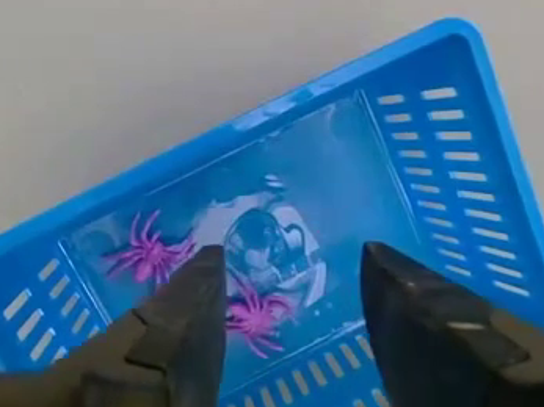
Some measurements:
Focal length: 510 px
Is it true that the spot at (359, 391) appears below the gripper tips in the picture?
yes
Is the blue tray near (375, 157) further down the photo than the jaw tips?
no
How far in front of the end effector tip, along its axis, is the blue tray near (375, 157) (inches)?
3.5in
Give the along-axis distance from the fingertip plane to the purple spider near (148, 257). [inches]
2.7in
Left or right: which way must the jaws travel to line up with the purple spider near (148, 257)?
left
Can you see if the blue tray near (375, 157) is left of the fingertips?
no
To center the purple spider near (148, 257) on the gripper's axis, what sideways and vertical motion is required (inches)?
left 1.7in and down 1.3in
